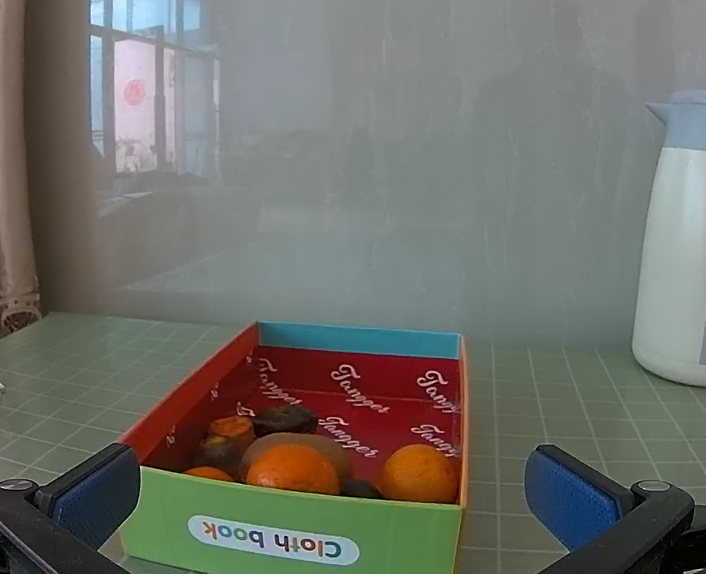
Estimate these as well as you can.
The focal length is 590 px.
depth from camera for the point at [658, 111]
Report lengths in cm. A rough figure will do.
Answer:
48 centimeters
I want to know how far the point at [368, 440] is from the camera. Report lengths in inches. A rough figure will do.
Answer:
16 inches
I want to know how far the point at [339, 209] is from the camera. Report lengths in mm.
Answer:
648 millimeters
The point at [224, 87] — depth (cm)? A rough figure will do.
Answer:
65 centimeters
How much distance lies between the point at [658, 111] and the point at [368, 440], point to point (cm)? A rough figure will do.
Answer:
40 centimeters
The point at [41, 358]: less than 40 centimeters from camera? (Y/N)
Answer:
N
